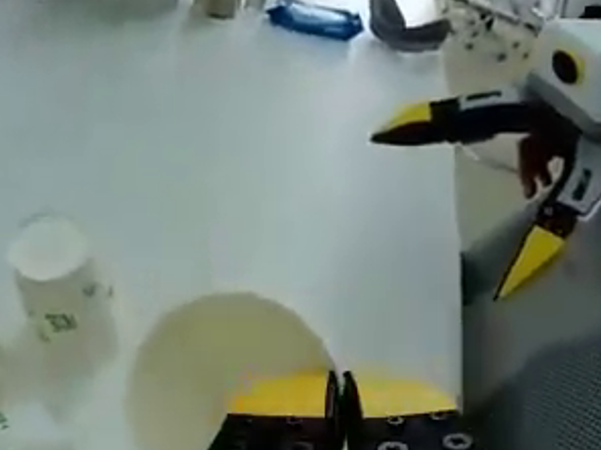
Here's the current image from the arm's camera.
From the look of it, point 141,238 is 33 centimeters from the camera.
The distance from the camera to point 465,386 is 31 centimeters.
Along the camera's viewing axis, point 437,408 is 8 centimeters out.
Between point 74,307 and point 435,189, the one lying at greater depth is point 435,189.
The scene depth at point 106,303 is 24 centimeters.
Relative to the camera, point 299,69 sits at a depth of 60 centimeters.
The Euclidean distance from point 141,238 to point 106,303 measures 10 centimeters.
